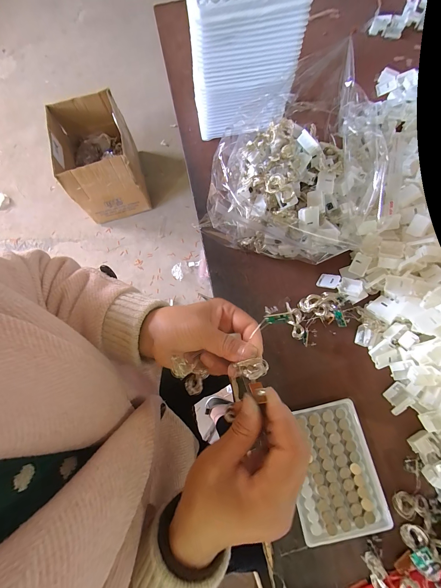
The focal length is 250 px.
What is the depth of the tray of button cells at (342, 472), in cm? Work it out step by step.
Edges: (318, 405), (350, 540)
True size: about 15.6 cm
Size in the image = sqrt((350 - 318)^2 + (540 - 405)^2) = 139 px
Depth = focal length * true size / size in the image = 250 * 15.6 / 139 = 28.1 cm
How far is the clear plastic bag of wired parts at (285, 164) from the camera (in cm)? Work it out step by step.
Edges: (313, 55), (313, 264)
True size: about 27.6 cm
Size in the image = 264 - 55 = 209 px
Depth = focal length * true size / size in the image = 250 * 27.6 / 209 = 33.0 cm
